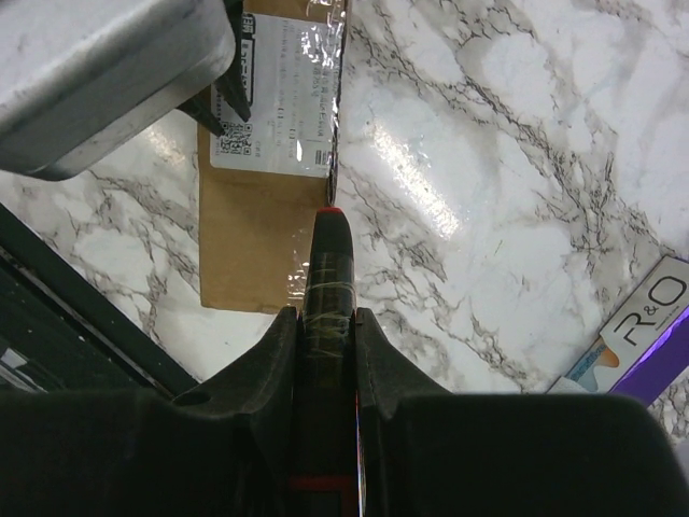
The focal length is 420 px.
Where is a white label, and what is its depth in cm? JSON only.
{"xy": [291, 56], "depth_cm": 20.8}
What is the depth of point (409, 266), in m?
0.33
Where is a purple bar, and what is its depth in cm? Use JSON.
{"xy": [661, 365], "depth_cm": 31.8}
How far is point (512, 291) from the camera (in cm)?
34.3
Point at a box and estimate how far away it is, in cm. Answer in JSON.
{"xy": [266, 175], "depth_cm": 22.4}
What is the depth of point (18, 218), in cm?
29.2
